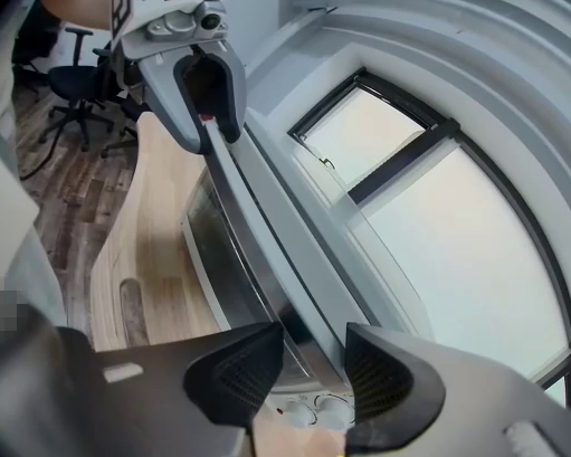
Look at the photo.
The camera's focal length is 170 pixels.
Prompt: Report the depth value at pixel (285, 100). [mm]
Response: Approximately 1173 mm.

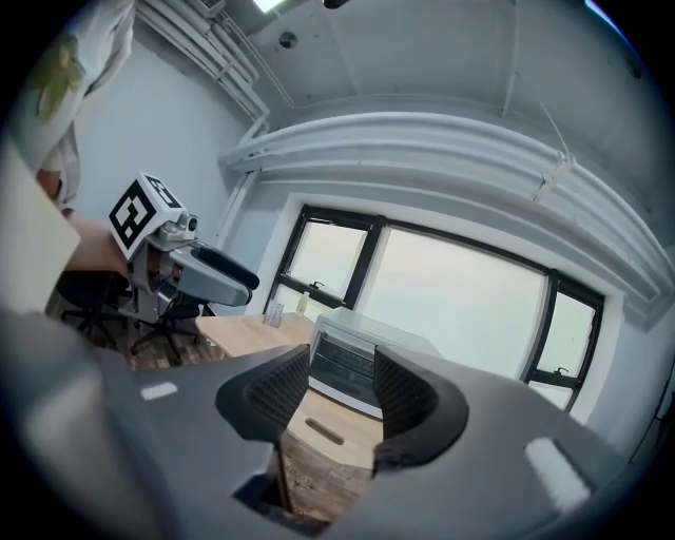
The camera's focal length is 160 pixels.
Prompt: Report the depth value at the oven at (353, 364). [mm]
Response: Approximately 441 mm.

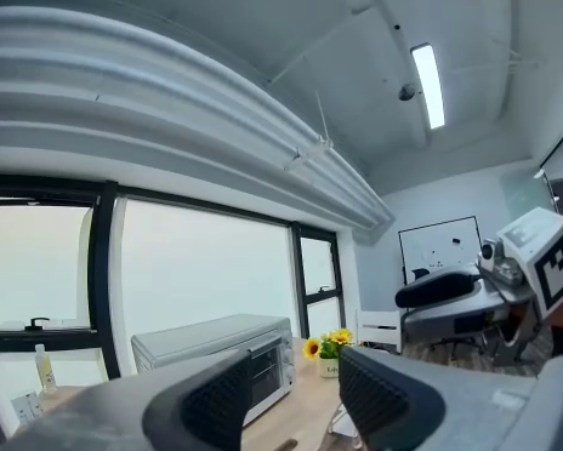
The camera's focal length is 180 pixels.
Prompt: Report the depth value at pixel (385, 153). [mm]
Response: Approximately 2893 mm.

